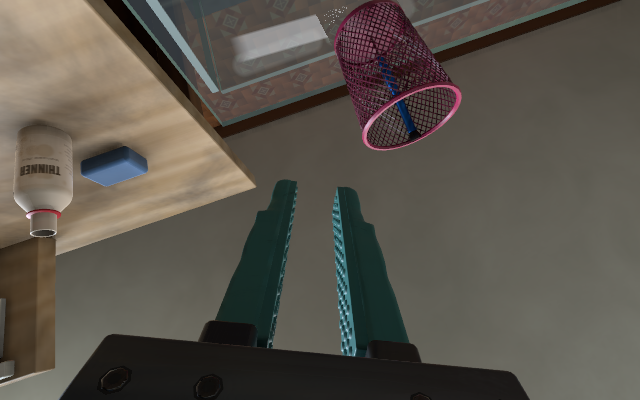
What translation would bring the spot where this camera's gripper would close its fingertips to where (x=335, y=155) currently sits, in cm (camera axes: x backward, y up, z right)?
(-150.2, 24.0, 8.7)

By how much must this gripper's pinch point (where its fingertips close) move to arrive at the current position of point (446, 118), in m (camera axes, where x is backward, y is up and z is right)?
(-0.126, 0.076, 0.123)

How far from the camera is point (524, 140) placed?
1.554 m

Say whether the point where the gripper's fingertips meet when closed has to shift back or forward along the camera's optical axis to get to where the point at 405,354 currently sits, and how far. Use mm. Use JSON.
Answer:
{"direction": "back", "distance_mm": 95}

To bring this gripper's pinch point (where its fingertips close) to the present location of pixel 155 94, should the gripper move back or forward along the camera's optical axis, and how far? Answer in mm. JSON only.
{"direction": "forward", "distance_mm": 137}

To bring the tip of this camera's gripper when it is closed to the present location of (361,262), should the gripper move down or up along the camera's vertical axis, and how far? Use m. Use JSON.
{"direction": "down", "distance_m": 0.023}

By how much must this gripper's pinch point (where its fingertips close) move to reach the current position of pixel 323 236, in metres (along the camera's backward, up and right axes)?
(-1.368, -0.184, 0.020)

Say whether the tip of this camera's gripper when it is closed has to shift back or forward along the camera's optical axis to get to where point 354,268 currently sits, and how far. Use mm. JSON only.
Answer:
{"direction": "back", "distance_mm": 65}

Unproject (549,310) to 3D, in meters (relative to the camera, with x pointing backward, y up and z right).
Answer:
(-1.302, -0.468, 0.972)

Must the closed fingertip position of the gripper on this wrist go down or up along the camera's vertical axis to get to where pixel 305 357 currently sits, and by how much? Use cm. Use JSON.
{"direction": "down", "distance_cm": 3.2}

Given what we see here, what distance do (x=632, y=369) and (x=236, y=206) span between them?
6.038 feet

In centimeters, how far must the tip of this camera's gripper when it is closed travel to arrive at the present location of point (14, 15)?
24.5

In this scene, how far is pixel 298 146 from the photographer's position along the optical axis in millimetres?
1719

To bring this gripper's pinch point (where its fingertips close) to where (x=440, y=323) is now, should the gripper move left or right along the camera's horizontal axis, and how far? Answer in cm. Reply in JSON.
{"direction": "right", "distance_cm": 52.9}

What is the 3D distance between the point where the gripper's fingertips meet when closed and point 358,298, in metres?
0.085

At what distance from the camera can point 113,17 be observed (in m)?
0.246

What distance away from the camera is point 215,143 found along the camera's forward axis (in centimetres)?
40.6

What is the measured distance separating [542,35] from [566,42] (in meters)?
0.127

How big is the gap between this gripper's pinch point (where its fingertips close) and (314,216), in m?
1.411

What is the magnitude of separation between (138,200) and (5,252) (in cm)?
22.6
